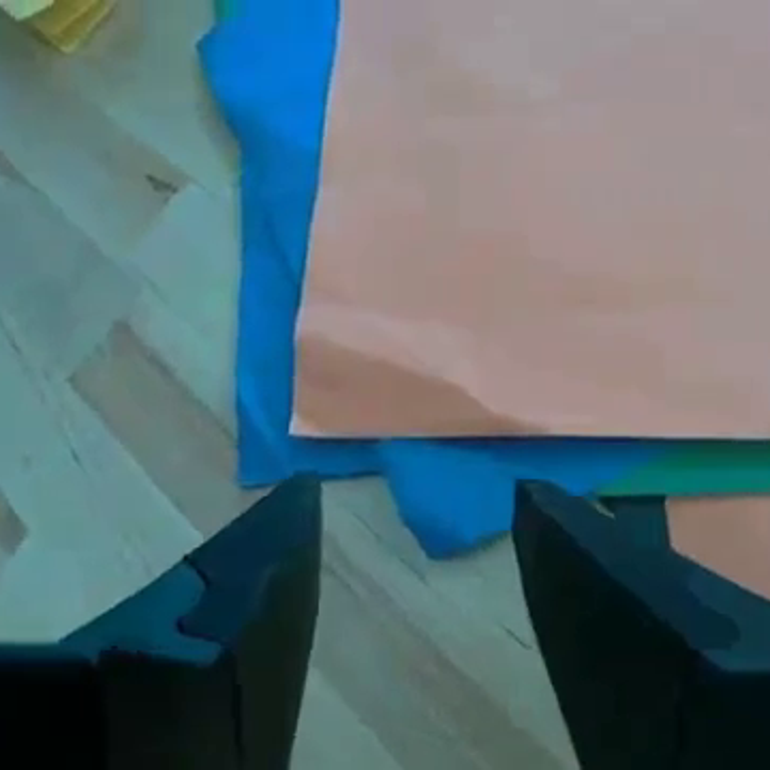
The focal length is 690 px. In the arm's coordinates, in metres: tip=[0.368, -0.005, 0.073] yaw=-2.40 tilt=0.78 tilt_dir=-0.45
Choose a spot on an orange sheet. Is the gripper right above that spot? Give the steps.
Orange sheet: pixel (679, 214)
Where the gripper would land: (503, 554)
Error right in the picture ≈ 0.056 m
Error up in the picture ≈ 0.090 m
Picture right, in the arm's axes = (cos(yaw), sin(yaw)) = (cos(-2.40), sin(-2.40)) = (-0.737, -0.675)
Picture up, in the arm's axes = (-sin(yaw), cos(yaw)) = (0.675, -0.737)
Move = error right * picture right + error up * picture up = 0.056 * (-0.737, -0.675) + 0.090 * (0.675, -0.737) = (0.019, -0.104) m
Target = tip + move = (0.368, -0.005) + (0.019, -0.104) = (0.387, -0.109) m
Distance to move = sqrt(0.019^2 + (-0.104)^2) = 0.106 m
Lined up (within 0.02 m)? 0.106 >= 0.02, so no
